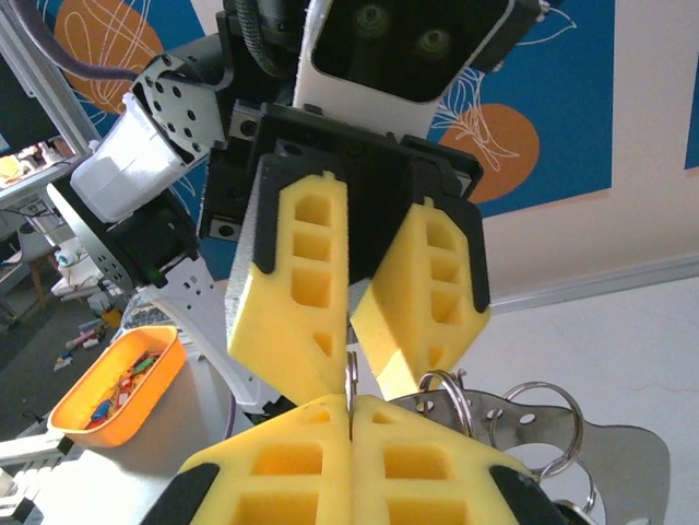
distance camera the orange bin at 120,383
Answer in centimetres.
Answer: 84.5 cm.
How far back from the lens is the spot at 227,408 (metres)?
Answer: 0.723 m.
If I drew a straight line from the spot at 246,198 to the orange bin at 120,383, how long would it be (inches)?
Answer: 33.3 in.
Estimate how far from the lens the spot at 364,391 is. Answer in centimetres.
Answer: 67.3 cm.
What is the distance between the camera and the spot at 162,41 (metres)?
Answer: 0.603 m.
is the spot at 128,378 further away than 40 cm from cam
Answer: Yes.
